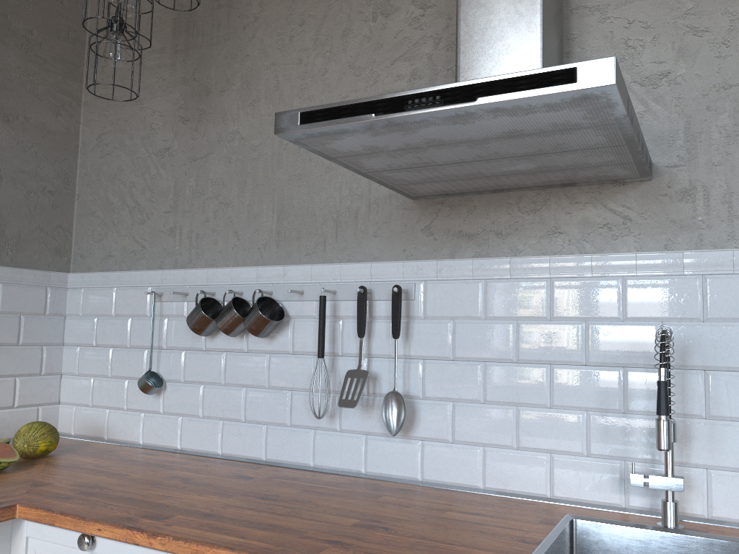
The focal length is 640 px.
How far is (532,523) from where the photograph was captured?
150 cm

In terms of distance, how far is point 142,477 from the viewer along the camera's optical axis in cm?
187

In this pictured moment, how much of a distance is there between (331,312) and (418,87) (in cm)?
78

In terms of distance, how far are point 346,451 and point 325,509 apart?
1.41 feet

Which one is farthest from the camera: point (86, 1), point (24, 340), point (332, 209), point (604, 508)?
point (24, 340)

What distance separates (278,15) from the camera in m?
2.34

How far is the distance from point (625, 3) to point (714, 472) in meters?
1.27

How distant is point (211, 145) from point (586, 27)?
4.61 ft

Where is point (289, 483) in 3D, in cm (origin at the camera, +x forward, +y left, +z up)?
(184, 31, -60)

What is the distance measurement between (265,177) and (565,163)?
116 cm

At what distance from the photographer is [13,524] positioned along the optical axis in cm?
161

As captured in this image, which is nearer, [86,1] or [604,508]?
[604,508]

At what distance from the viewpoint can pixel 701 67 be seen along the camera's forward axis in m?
1.69

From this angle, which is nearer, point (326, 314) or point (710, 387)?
point (710, 387)

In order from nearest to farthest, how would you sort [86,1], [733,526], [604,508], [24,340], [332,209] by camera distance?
[733,526] < [604,508] < [86,1] < [332,209] < [24,340]

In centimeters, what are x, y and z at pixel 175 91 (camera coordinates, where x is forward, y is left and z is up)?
(255, 88, 74)

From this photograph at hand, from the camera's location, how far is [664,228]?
1.69 metres

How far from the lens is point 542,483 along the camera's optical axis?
1.73 m

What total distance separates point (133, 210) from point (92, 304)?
0.41 m

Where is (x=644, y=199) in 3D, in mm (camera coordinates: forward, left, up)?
(1721, -665, 209)

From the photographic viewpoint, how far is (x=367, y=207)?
6.90ft

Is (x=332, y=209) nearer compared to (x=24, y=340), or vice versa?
(x=332, y=209)

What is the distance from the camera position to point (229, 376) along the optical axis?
224 cm
